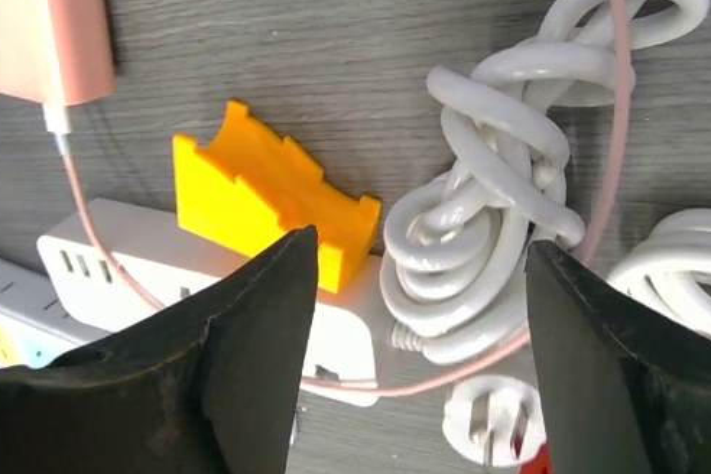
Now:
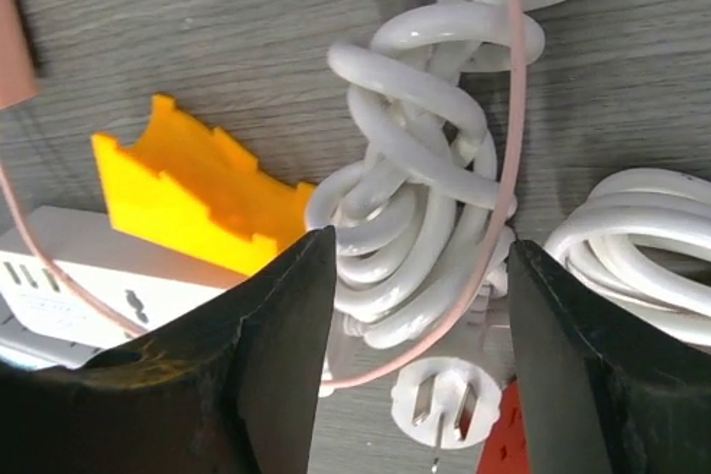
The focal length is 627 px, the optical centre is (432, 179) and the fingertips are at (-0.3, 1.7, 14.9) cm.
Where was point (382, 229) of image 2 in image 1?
[457, 248]
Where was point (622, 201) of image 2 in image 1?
[686, 239]
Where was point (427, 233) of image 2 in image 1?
[500, 255]
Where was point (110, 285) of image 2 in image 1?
[165, 280]
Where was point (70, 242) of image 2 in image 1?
[131, 235]
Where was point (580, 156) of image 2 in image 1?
[646, 193]
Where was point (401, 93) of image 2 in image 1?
[496, 120]
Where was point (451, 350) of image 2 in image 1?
[507, 369]
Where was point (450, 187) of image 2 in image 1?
[530, 215]
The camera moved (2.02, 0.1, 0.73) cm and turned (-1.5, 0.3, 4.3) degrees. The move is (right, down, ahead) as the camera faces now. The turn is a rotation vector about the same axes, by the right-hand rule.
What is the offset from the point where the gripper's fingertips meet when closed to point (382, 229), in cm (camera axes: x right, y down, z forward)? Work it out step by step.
Match in image 1: (457, 248)
Lens distortion: small
With the camera's turn undone = (457, 248) rotated by (1.5, -0.3, -4.3) degrees = (458, 229)
Disparity in x = 458 − 382 = 76 px
Pixels from centre = 458 − 432 = 26 px
Depth = (focal length × move right − pixels from centre × move ahead) / disparity = (627 × 2.02 − 26 × 0.73) / 76 = (1266.54 − 18.98) / 76 = 1247.56 / 76 = 16.4 cm
Right of the camera = (x − centre x) × depth / focal length = (382 − 432) × 16.4 / 627 = -1.3 cm
Down from the camera = (y − centre y) × depth / focal length = (229 − 179) × 16.4 / 627 = 1.3 cm
Offset = (right, down, depth) − fingertips = (-1.3, 1.3, 16.4) − (-0.3, 1.7, 14.9) = (-1.0, -0.4, 1.5) cm
Between the fingers? maybe
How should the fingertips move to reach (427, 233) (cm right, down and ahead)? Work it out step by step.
Match in image 1: (500, 255)
Lens distortion: small
With the camera's turn undone = (500, 255) rotated by (1.5, -0.3, -4.3) degrees = (501, 233)
Disparity in x = 501 − 427 = 74 px
Pixels from centre = 501 − 432 = 69 px
Depth = (focal length × move right − pixels from centre × move ahead) / disparity = (627 × 2.02 − 69 × 0.73) / 74 = (1266.54 − 50.37) / 74 = 1216.17 / 74 = 16.4 cm
Right of the camera = (x − centre x) × depth / focal length = (427 − 432) × 16.4 / 627 = -0.1 cm
Down from the camera = (y − centre y) × depth / focal length = (233 − 179) × 16.4 / 627 = 1.4 cm
Offset = (right, down, depth) − fingertips = (-0.1, 1.4, 16.4) − (-0.3, 1.7, 14.9) = (0.2, -0.3, 1.5) cm
Between the fingers? maybe
